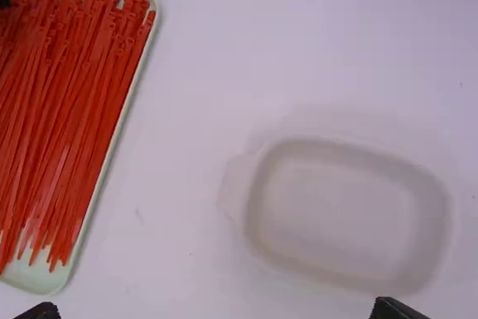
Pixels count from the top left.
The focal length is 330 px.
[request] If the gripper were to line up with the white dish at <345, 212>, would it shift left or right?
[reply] right
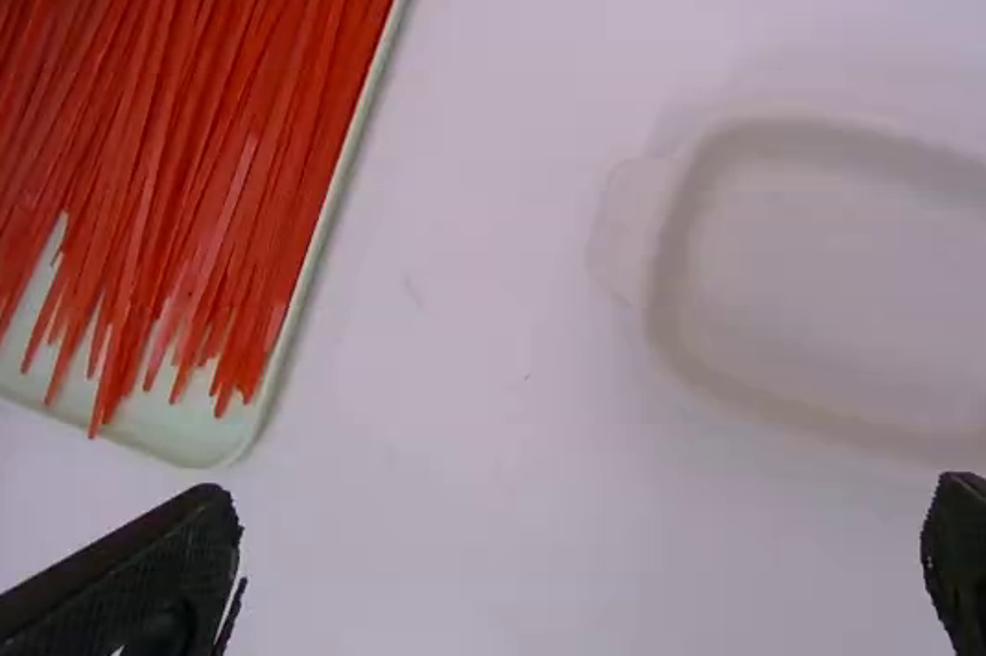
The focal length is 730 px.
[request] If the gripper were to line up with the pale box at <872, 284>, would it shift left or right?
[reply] right
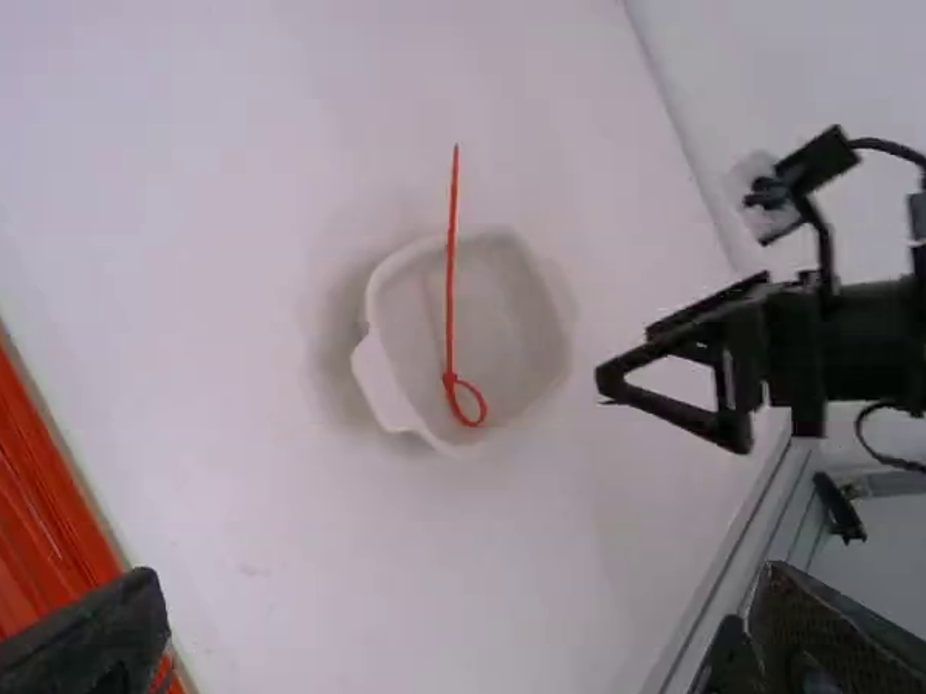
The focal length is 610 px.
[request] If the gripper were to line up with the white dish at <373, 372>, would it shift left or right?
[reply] left
